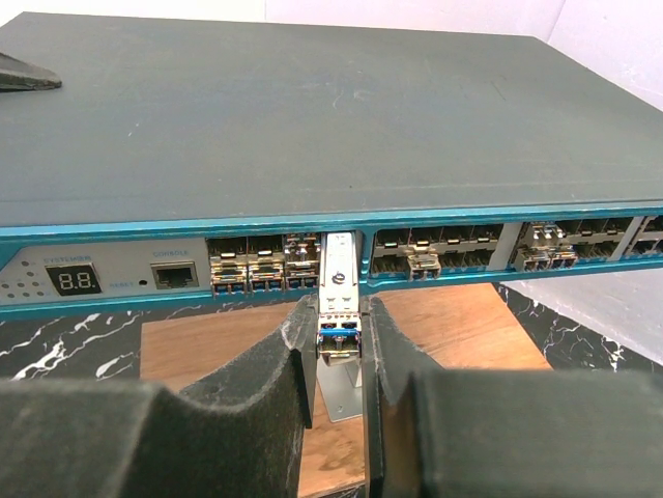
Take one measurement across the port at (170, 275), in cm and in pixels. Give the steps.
True size ≈ 1.5 cm
Endpoints: (154, 277), (194, 273)
Size in pixels = √((194 − 154)² + (277 − 273)²) = 40 px
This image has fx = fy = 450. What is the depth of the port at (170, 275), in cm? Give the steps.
Depth = focal length × true size / size in pixels = 450 × 1.5 / 40 = 16.9 cm
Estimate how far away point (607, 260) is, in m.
0.23
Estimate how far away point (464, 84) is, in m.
0.30
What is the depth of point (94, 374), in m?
0.45
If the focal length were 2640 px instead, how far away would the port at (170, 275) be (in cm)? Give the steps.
Depth = focal length × true size / size in pixels = 2640 × 1.5 / 40 = 99.0 cm
